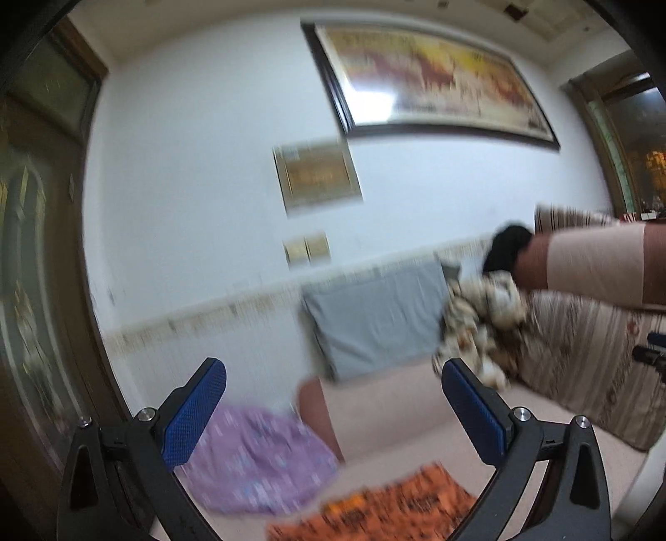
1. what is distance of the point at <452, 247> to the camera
Looks like 109.7 cm.
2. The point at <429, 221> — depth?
I'd say 107.8 cm.
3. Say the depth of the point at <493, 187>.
The depth is 114.1 cm.
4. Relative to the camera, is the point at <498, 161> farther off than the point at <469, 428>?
yes
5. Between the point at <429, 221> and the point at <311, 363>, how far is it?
I'd say 80.7 cm.
